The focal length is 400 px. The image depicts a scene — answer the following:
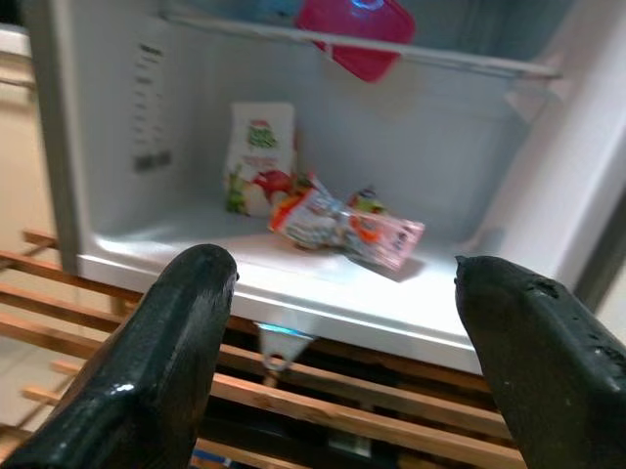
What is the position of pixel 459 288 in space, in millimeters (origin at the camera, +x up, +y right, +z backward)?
(-15, 37, -98)

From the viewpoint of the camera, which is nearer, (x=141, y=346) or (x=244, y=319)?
(x=141, y=346)

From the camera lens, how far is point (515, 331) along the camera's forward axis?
7.5 cm

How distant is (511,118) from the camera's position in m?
0.39

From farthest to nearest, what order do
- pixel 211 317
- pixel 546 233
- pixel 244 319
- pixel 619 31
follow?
pixel 244 319
pixel 546 233
pixel 619 31
pixel 211 317

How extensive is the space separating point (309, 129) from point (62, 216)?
0.26 meters

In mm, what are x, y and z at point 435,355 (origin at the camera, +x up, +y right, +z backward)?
(-100, 98, -307)

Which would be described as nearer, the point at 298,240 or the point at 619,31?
the point at 619,31

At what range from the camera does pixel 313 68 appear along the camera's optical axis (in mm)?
419

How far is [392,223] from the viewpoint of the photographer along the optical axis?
361 mm

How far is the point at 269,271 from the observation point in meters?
0.35

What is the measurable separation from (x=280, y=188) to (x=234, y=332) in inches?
6.28

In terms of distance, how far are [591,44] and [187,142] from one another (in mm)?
384

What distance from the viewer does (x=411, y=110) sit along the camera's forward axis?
42.1 centimetres

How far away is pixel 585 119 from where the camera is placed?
26.2 cm

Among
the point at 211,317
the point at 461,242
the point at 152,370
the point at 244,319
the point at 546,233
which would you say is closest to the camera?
the point at 152,370

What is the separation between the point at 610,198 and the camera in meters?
0.24

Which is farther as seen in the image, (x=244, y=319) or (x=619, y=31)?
(x=244, y=319)

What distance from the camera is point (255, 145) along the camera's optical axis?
1.404 ft

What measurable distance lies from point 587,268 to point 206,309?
0.26 metres

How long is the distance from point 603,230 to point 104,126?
1.236ft

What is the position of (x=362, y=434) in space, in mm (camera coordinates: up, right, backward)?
(-138, 34, -261)

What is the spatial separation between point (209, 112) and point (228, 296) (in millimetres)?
402
